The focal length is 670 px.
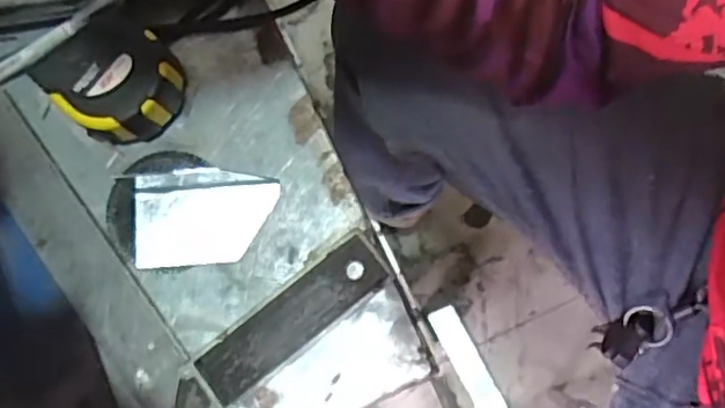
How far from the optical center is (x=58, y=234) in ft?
1.611

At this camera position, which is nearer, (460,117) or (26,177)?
(460,117)

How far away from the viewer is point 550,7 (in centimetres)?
31.4

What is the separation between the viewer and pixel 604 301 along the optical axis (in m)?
0.481

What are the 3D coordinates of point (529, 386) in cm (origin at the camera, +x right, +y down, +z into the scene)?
(23.5, 25.6, 94.7)

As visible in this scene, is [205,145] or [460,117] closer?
[460,117]

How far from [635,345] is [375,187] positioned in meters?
0.398

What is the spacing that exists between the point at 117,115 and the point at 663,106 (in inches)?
14.22

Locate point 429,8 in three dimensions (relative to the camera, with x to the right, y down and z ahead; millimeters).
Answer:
(31, -91, 304)

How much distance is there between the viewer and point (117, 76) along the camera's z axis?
46.2cm

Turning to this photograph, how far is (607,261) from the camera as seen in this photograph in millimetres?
458

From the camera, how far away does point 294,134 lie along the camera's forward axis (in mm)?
492

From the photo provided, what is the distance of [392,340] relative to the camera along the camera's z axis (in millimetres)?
458

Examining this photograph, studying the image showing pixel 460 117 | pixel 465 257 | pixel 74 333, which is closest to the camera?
pixel 460 117

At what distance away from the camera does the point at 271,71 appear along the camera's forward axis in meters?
0.507

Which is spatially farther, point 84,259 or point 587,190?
point 84,259

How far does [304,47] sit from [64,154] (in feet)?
1.932

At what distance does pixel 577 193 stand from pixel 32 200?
1.267 ft

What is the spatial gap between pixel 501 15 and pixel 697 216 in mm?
214

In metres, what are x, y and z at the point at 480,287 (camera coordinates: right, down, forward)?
(0.174, 0.121, 0.979)

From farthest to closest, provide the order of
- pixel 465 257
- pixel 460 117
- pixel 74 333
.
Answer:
pixel 465 257, pixel 74 333, pixel 460 117

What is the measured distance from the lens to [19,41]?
20.76 inches

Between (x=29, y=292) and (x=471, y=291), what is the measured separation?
0.639 m
